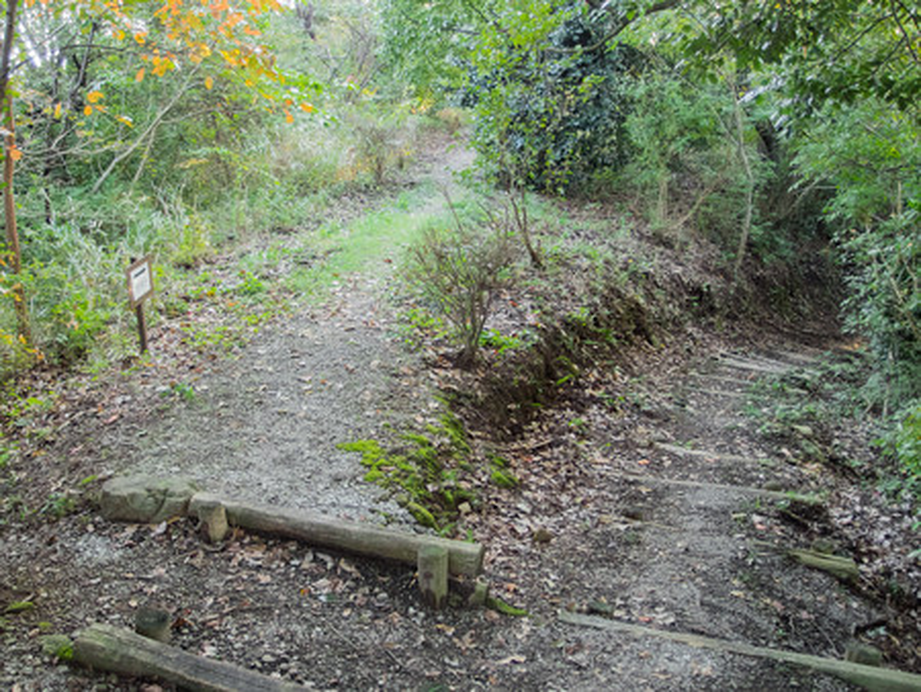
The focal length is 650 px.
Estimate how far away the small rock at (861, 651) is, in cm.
367.4
